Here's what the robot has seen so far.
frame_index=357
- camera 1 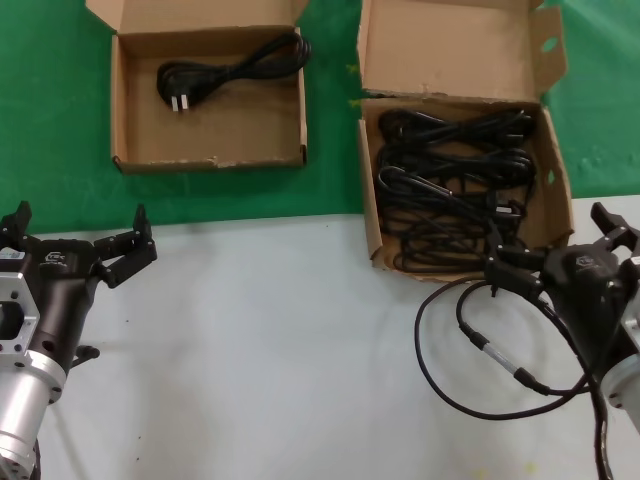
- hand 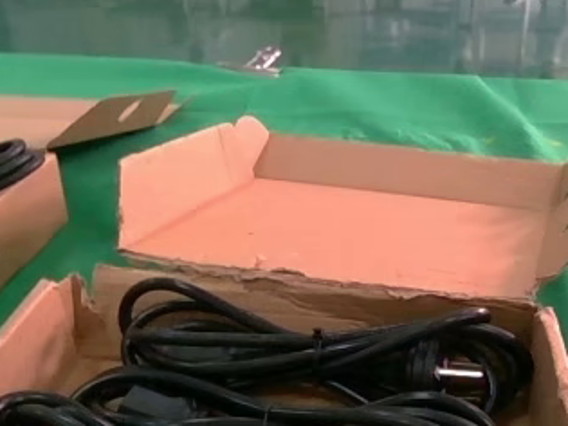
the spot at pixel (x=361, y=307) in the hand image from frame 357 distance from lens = 34.9 cm
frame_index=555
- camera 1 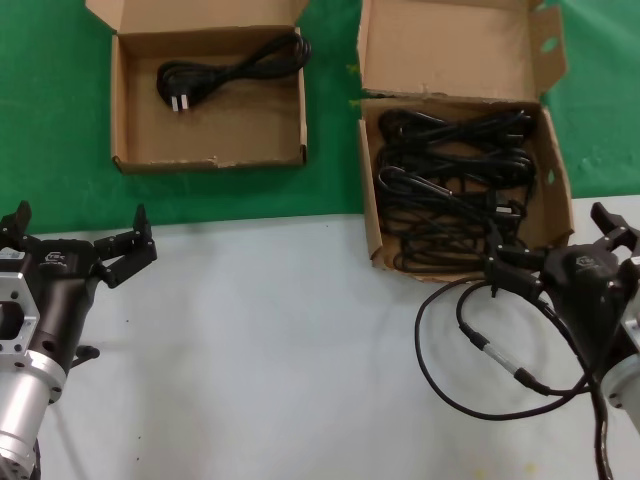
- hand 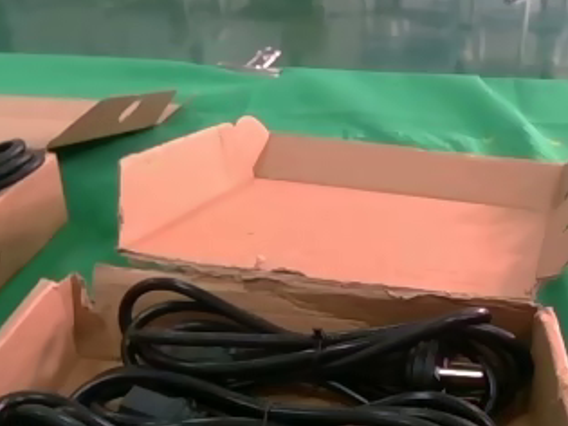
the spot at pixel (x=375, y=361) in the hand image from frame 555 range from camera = 31.0 cm
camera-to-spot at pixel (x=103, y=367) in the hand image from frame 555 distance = 37.9 cm
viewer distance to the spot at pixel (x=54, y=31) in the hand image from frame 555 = 355.0 cm
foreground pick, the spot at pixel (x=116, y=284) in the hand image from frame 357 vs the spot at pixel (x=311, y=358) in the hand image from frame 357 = The spot at pixel (x=311, y=358) in the hand image from frame 357
